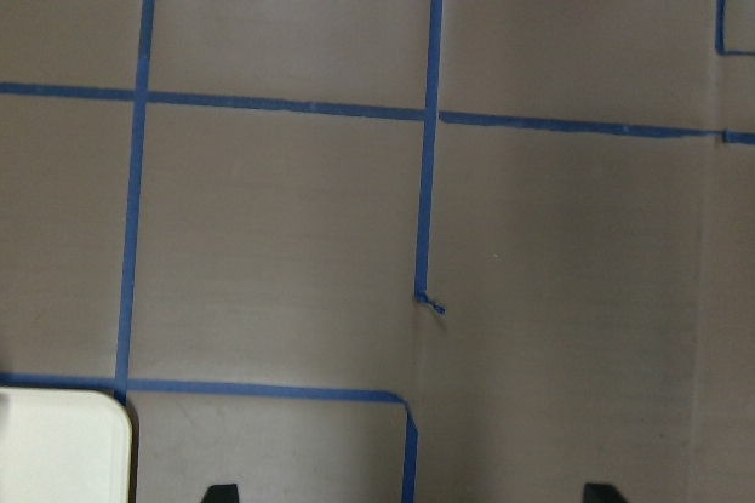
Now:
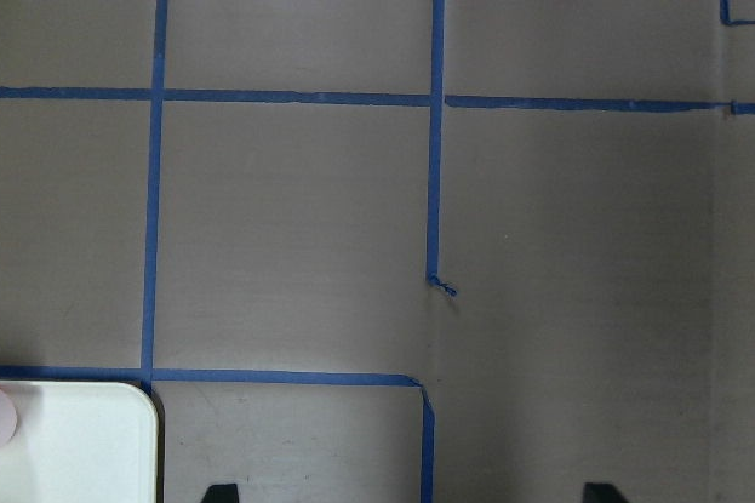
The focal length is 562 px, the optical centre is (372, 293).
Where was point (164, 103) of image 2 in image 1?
[147, 105]
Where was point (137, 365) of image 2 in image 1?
[111, 374]
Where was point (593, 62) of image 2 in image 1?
[588, 83]
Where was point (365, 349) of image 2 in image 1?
[349, 365]
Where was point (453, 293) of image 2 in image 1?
[442, 312]
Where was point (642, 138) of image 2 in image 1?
[634, 162]
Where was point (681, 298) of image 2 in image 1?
[666, 324]
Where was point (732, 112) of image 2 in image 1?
[724, 140]
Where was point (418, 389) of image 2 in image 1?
[402, 406]
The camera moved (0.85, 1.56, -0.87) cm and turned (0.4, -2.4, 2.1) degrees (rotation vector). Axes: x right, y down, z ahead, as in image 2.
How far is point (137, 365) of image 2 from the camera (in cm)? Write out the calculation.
Same point in image 1: (111, 374)
Lens distortion: small
With the camera's turn undone = (111, 374) rotated by (-0.4, 2.4, -2.1) degrees = (142, 385)
Disparity in y = 385 - 365 = 20 px
Pixels from centre = 385 - 293 = 92 px
Depth = (focal length * move down - pixels from centre * move ahead) / disparity = (562 * 1.56 - 92 * (-0.87)) / 20 = (876.72 - (-80.04)) / 20 = 956.76 / 20 = 47.8 cm
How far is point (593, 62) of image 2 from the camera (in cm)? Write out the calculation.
Same point in image 1: (588, 83)
Lens distortion: small
With the camera's turn undone = (588, 83) rotated by (-0.4, 2.4, -2.1) degrees = (607, 76)
Disparity in x = 607 - 593 = 14 px
Pixels from centre = 607 - 372 = 235 px
Depth = (focal length * move right - pixels from centre * move ahead) / disparity = (562 * 0.85 - 235 * (-0.87)) / 14 = (477.7 - (-204.45)) / 14 = 682.15 / 14 = 48.7 cm
